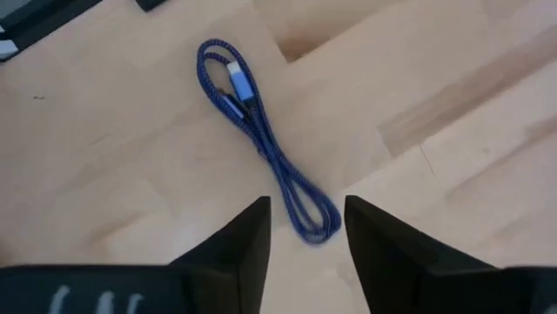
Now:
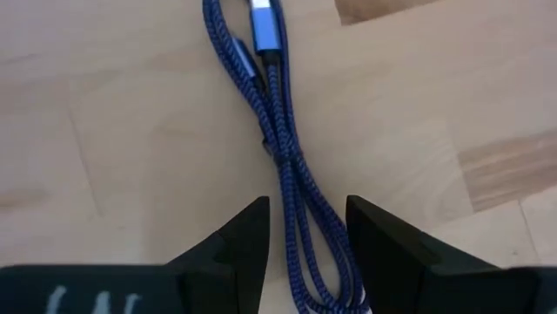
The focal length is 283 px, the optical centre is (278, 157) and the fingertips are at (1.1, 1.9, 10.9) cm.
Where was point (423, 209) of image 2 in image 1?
[360, 166]
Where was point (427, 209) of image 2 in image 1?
[363, 165]
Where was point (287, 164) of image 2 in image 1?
[275, 162]
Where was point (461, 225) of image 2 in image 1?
[386, 169]
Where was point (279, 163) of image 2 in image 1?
[271, 162]
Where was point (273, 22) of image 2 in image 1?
[246, 80]
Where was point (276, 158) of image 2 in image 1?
[268, 159]
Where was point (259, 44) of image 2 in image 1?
[241, 97]
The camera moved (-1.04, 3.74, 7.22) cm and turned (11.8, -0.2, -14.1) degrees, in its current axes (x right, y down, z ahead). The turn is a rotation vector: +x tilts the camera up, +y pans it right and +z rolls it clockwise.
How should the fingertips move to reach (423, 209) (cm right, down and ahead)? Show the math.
Match in image 1: (360, 166)
Lens distortion: small
Without the rotation = (360, 166) rotated by (-11.8, 0.2, 14.1) degrees = (352, 246)
Shift in x = 352 − 423 = -71 px
Pixels from centre = 352 − 278 = 74 px
Depth = (focal length × move right − pixels from centre × move ahead) / shift = (283 × (-1.04) − 74 × 7.22) / (-71) = (-294.32 − 534.28) / (-71) = -828.6 / (-71) = 11.7 cm
Right of the camera = (x − centre x) × depth / focal length = (423 − 278) × 11.7 / 283 = 6.0 cm
Down from the camera = (y − centre y) × depth / focal length = (209 − 157) × 11.7 / 283 = 2.1 cm
Offset = (right, down, depth) − fingertips = (6.0, 2.1, 11.7) − (1.1, 1.9, 10.9) = (4.9, 0.2, 0.8) cm
Would closing now pinch that exact spot? maybe
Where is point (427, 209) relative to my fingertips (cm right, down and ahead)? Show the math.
Match in image 1: (363, 165)
Lens distortion: small
Without the rotation = (363, 165) rotated by (-11.8, 0.2, 14.1) degrees = (355, 246)
Shift in x = 355 − 427 = -72 px
Pixels from centre = 355 − 278 = 77 px
Depth = (focal length × move right − pixels from centre × move ahead) / shift = (283 × (-1.04) − 77 × 7.22) / (-72) = (-294.32 − 555.94) / (-72) = -850.26 / (-72) = 11.8 cm
Right of the camera = (x − centre x) × depth / focal length = (427 − 278) × 11.8 / 283 = 6.2 cm
Down from the camera = (y − centre y) × depth / focal length = (209 − 157) × 11.8 / 283 = 2.2 cm
Offset = (right, down, depth) − fingertips = (6.2, 2.2, 11.8) − (1.1, 1.9, 10.9) = (5.1, 0.3, 0.9) cm
Would closing now pinch that exact spot? no
